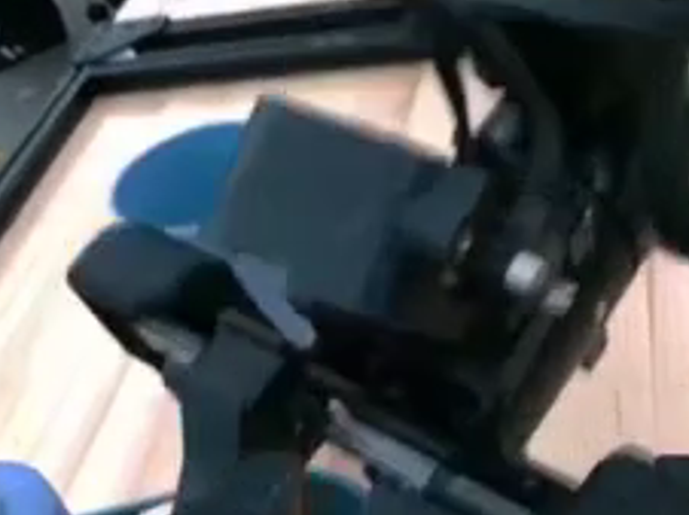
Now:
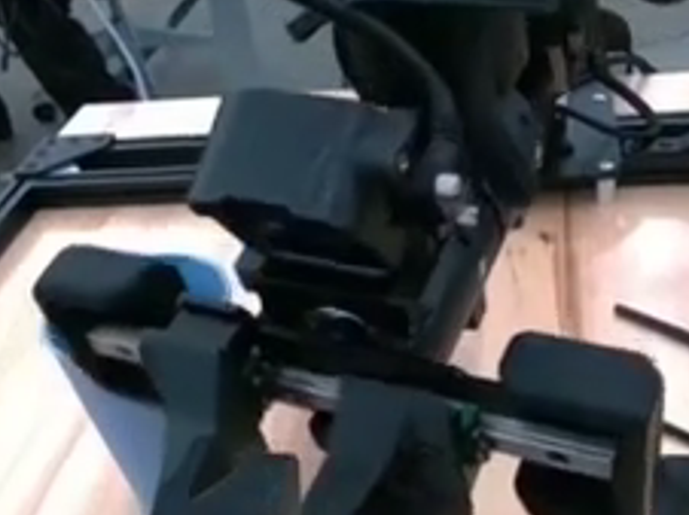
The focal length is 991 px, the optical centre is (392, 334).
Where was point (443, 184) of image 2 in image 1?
moved
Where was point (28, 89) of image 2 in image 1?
out of view
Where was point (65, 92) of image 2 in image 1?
out of view
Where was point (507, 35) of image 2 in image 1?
moved
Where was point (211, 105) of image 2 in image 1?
out of view
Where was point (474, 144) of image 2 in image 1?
moved
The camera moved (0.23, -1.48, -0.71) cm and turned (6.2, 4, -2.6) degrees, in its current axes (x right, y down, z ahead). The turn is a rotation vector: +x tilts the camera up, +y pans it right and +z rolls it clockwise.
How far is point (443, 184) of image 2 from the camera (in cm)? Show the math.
In image 1: it moved, so can't triangulate
Depth ~ 26.3 cm
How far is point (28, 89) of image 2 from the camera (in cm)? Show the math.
In image 1: out of view, so can't triangulate
Depth ~ 297.9 cm
